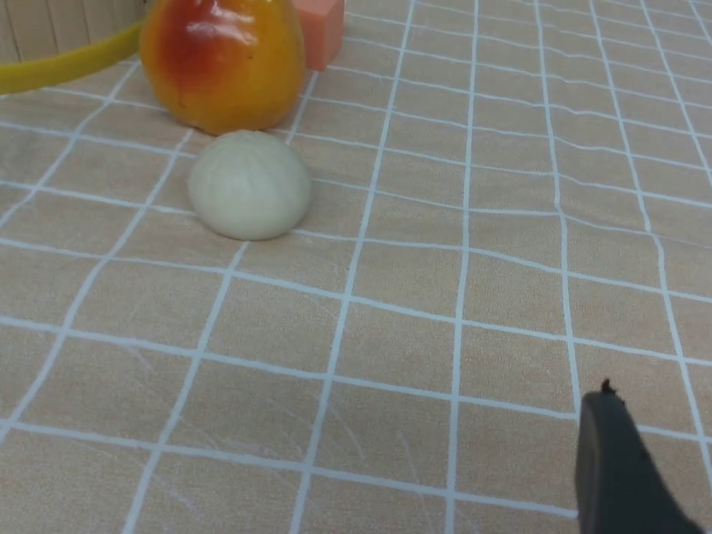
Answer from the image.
Input: I want to know how far the pear seen at <222, 59> is from the camera.
Output: 12.6 in.
Input: Give me the depth of the cloth seen at <445, 334>.
Output: 10.8 in.
Input: Is the surface at <70, 170> farther from the camera than the surface at <433, 337>? Reply YES or NO.
Output: YES.
Input: Is the surface at <317, 40> more distant from the camera than 40 in? Reply YES or NO.
Output: NO.
Input: Tell which is farther away: the surface at <403, 276> or the surface at <198, 351>.
Output: The surface at <403, 276>.
Input: Please tell me the depth of the surface at <462, 253> as seen from the camera.
Output: 12.2 in.
Input: what's the real distance the pear seen at <222, 59> to the cloth seen at <445, 334>
Output: 6.5 in.
